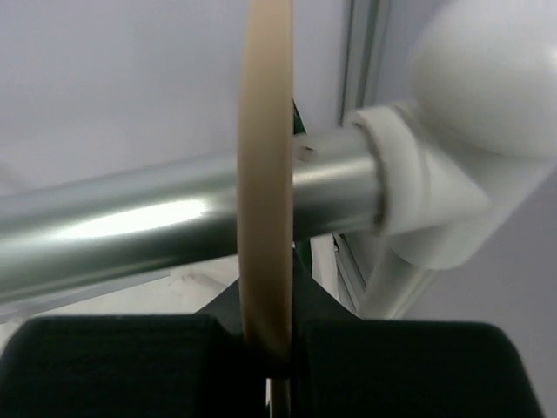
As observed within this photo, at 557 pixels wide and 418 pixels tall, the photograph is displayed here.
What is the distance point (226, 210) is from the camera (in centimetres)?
6.9

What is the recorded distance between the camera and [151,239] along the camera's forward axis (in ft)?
0.223

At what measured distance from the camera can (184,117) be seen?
0.366m

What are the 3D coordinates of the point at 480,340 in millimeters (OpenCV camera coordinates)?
(20, 13, 33)

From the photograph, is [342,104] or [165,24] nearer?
[165,24]

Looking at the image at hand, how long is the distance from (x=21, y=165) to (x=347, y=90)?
0.362 meters

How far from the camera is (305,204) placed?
0.226 feet

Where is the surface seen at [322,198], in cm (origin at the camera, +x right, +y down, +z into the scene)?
(0.8, -0.2, 6.9)

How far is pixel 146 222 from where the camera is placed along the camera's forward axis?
0.222ft

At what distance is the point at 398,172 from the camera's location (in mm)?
65

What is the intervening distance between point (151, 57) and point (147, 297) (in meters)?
0.414

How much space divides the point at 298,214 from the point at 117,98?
31.9cm

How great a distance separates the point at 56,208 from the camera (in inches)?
2.69

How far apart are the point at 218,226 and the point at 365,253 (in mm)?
552

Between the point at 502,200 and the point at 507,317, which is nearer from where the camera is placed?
the point at 502,200

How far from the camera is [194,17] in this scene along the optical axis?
284 millimetres

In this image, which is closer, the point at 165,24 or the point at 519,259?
the point at 519,259
